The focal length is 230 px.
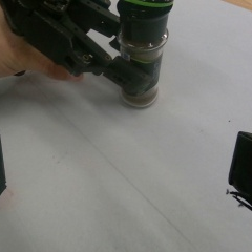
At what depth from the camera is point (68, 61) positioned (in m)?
0.17

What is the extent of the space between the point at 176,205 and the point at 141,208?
2.9 cm

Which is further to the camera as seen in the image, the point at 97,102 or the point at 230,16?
the point at 230,16

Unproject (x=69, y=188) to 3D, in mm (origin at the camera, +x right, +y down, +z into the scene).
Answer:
(-50, 56, 198)

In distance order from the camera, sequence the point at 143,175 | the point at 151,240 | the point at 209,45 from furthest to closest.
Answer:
the point at 209,45 > the point at 143,175 > the point at 151,240

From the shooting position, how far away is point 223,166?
21.2 centimetres

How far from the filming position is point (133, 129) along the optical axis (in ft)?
0.77

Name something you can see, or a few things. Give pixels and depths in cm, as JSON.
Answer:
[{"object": "jar", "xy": [141, 63], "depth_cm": 19.6}]

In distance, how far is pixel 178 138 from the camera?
8.96 inches

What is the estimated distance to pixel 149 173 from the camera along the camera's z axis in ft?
0.68

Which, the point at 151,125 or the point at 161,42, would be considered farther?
the point at 151,125

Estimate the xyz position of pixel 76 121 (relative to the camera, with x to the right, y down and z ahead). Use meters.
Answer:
(-0.053, -0.005, 0.238)

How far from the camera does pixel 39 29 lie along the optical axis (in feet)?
0.52

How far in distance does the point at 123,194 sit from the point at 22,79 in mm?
190

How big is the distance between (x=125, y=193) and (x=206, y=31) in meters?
0.25

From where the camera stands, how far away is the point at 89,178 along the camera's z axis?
204 millimetres

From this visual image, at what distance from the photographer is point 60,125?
0.23 meters

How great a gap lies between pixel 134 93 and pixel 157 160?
6.7 centimetres
